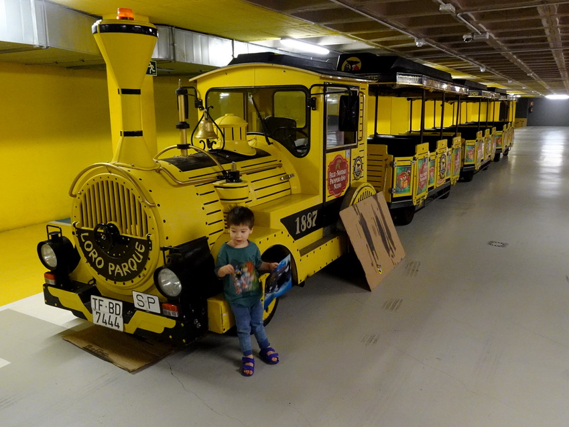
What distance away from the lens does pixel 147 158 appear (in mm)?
3593

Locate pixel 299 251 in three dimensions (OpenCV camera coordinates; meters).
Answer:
(0.15, 0.38, 4.50)

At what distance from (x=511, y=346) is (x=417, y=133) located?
8.03 m

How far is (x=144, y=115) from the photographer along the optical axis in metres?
7.83

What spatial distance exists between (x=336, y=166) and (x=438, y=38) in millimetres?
4780

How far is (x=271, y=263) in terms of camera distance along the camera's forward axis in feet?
11.4

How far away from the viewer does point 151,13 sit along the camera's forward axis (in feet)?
22.4

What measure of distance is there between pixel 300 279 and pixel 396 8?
164 inches

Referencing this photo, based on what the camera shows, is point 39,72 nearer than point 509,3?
No

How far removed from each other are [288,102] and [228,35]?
15.5ft

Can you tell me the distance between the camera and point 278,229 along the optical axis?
13.3 ft

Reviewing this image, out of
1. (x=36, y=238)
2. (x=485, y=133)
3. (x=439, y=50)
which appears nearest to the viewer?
(x=36, y=238)

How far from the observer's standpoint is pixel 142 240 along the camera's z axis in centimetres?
343

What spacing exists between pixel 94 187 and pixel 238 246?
4.11 feet

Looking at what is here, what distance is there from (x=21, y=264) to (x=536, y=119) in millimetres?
47692

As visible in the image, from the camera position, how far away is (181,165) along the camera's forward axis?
12.7ft

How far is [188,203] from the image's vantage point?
11.8 feet

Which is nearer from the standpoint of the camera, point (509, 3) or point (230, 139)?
point (230, 139)

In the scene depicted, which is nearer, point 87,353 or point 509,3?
point 87,353

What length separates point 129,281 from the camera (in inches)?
141

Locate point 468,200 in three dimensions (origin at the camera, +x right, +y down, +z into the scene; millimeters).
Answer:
(4161, -306, 10302)

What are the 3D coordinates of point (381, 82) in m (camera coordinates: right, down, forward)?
(1.52, -2.06, 7.12)

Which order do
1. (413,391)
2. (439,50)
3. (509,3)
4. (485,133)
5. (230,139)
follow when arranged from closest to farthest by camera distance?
1. (413,391)
2. (230,139)
3. (509,3)
4. (439,50)
5. (485,133)
